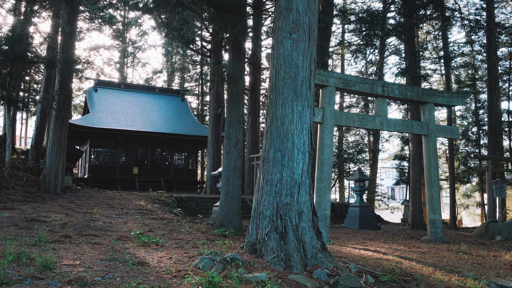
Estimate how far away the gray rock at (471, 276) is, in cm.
524.6
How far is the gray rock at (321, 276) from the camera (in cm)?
425.0
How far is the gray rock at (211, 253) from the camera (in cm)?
468.8
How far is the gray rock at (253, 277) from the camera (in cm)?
392.2
